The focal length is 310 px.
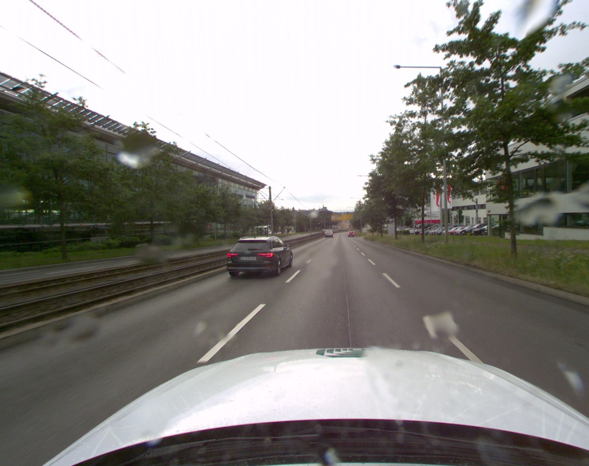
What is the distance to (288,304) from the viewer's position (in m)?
6.84

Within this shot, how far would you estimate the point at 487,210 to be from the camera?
32.7 meters

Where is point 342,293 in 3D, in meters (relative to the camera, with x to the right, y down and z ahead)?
(1.27, 1.51, 7.77)

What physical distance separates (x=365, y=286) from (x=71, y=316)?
635cm

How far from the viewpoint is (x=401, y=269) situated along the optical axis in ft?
38.4

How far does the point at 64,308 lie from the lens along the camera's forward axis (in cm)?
813

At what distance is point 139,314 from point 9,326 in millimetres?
1980

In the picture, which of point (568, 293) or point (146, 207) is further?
point (146, 207)

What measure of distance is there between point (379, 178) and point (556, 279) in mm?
27881

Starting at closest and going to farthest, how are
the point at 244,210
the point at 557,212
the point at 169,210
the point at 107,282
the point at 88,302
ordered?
the point at 88,302
the point at 107,282
the point at 557,212
the point at 169,210
the point at 244,210

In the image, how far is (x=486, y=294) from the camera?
670 centimetres

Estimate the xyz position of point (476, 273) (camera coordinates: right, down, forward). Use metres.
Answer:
(6.26, 1.38, 9.83)

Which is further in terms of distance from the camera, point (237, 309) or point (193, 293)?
point (193, 293)

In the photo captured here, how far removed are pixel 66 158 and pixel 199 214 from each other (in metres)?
24.2

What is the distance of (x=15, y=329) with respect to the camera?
19.8 feet

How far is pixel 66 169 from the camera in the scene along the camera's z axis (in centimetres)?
2557

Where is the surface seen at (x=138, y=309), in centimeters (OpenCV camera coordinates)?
(-316, 156, 696)

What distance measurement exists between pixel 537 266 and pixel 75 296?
13092 mm

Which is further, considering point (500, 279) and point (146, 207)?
point (146, 207)

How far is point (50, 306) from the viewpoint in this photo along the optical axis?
27.0ft

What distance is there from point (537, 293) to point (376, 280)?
430 cm

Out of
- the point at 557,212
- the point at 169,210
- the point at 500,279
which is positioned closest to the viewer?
the point at 500,279

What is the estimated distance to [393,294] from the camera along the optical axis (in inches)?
285
